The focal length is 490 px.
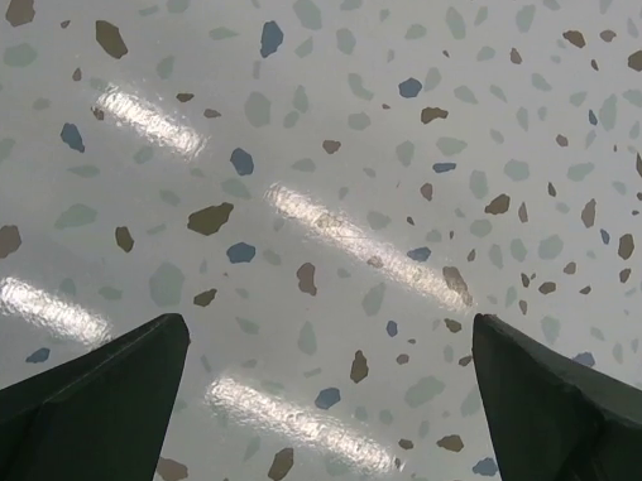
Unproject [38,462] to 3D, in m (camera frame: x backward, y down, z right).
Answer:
(-0.081, 0.036, -0.045)

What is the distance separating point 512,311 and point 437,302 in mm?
56

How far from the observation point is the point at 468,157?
313 mm

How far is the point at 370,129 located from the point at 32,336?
0.706ft

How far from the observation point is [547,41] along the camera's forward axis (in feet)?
1.07

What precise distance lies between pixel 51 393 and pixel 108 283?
0.18 metres

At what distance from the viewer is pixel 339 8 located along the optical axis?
295mm

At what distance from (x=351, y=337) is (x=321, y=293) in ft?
0.11

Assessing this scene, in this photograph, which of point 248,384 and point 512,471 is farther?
point 248,384

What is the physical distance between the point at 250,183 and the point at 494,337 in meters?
0.19

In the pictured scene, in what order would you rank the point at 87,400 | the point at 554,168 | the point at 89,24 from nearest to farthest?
the point at 87,400, the point at 89,24, the point at 554,168

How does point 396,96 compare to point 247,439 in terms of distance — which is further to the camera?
point 396,96

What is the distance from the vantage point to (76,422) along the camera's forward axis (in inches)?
3.63

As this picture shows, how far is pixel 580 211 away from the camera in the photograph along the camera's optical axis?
1.090 ft

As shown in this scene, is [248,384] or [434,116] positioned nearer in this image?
[248,384]

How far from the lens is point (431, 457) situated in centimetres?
30.5

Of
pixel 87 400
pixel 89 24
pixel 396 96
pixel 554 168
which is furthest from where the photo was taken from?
pixel 554 168

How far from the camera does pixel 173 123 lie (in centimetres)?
27.3

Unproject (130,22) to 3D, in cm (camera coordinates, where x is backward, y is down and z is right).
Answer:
(-26.9, -11.6, -10.1)

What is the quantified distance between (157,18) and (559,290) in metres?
0.30

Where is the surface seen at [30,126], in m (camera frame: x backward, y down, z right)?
(-0.258, -0.058, -0.146)

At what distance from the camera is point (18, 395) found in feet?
0.30

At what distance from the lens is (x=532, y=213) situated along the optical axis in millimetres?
323
